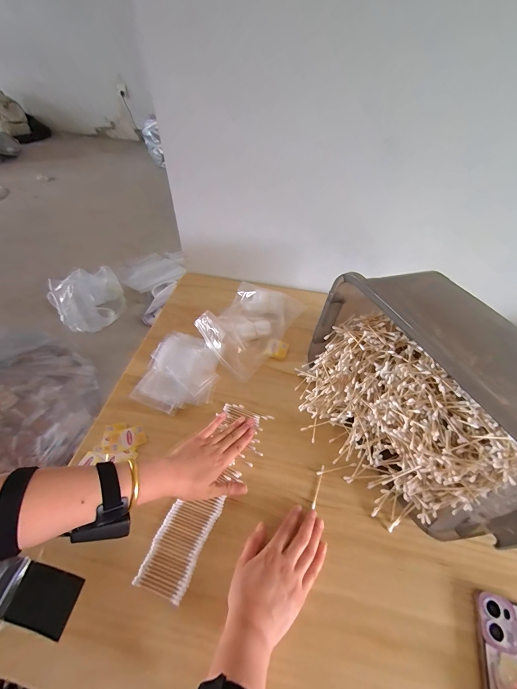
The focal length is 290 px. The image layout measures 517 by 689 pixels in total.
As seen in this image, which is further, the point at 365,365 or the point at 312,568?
the point at 365,365

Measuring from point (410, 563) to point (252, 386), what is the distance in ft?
1.213

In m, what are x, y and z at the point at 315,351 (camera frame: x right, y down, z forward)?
(0.117, 0.014, 0.597)

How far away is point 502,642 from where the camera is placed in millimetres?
366

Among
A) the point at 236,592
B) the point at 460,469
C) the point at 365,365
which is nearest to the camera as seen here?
the point at 236,592

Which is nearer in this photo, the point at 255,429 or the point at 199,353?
the point at 255,429

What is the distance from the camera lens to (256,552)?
1.339ft

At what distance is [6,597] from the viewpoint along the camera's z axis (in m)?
0.394

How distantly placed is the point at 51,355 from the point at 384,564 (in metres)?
1.204

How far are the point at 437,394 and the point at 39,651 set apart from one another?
25.01 inches

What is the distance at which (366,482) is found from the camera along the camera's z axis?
48.5 cm

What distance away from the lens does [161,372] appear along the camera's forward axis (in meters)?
0.614

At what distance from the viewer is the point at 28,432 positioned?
0.934 metres

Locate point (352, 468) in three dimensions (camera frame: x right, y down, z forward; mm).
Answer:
(159, 210, 498)

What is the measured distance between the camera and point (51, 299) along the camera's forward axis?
141.1 cm

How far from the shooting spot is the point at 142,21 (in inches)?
18.32

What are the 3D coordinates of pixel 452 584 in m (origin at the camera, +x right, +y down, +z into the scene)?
(0.270, 0.333, 0.408)

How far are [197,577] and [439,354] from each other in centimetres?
48.9

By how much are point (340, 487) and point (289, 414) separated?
0.489ft

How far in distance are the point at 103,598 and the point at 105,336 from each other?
1.171 m

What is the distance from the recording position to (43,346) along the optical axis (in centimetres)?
109.2

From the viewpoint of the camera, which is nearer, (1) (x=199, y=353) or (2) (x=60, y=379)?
(1) (x=199, y=353)

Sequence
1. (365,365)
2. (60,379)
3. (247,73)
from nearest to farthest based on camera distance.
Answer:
(365,365) → (247,73) → (60,379)
